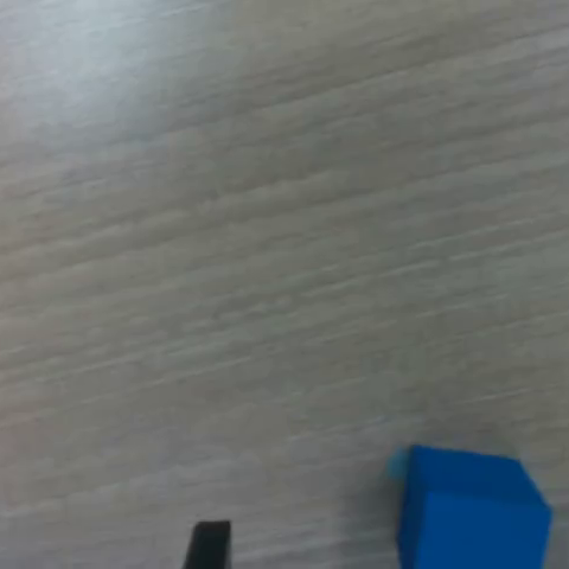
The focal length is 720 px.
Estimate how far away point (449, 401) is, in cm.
16.9
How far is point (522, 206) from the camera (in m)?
0.162
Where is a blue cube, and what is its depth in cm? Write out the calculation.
Location: (475, 512)
Edge pixels: (403, 506), (549, 524)
Span in the image = √((549 − 403)² + (524 − 506)²) = 147 px
Real span ≈ 3.2 cm
Depth = focal length × real span / span in the image = 720 × 3.2 / 147 = 15.7 cm
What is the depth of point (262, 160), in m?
0.163
